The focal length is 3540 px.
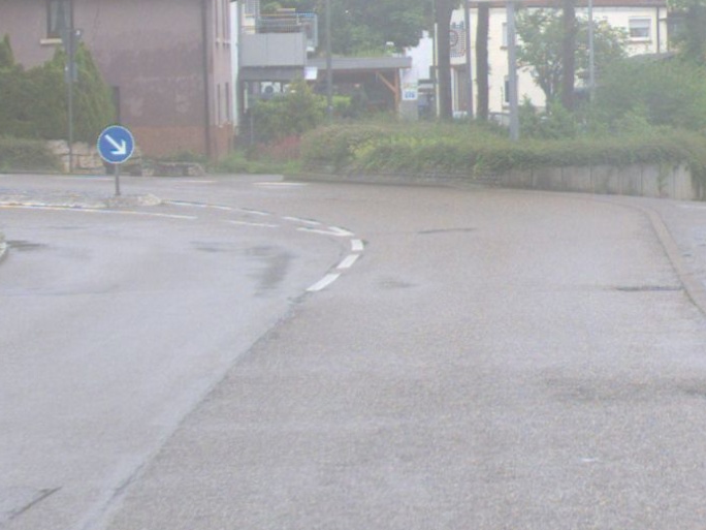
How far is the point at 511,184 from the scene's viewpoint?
5862 centimetres

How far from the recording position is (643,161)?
58.7 metres

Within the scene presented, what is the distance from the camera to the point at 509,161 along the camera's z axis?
59359mm

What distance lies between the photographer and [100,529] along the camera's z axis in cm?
1334
